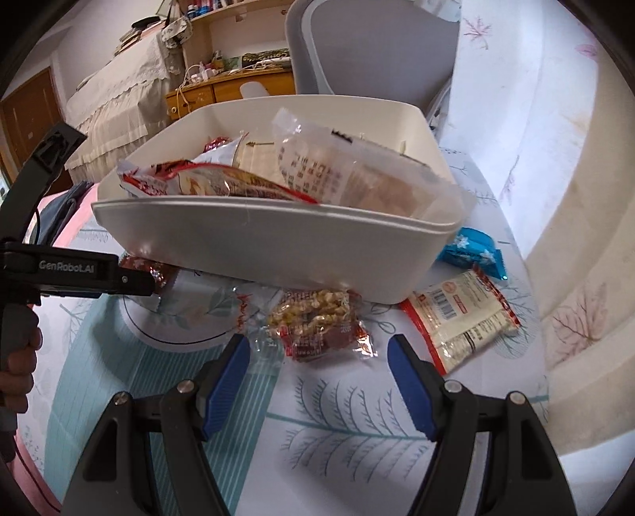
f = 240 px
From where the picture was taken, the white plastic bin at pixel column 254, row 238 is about 0.136 m away.
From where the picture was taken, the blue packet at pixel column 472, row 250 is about 0.177 m away.
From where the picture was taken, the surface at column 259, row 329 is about 0.165 m away.
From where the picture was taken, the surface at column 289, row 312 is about 0.143 m away.
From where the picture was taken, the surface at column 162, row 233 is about 0.153 m away.
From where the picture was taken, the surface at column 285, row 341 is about 0.139 m away.
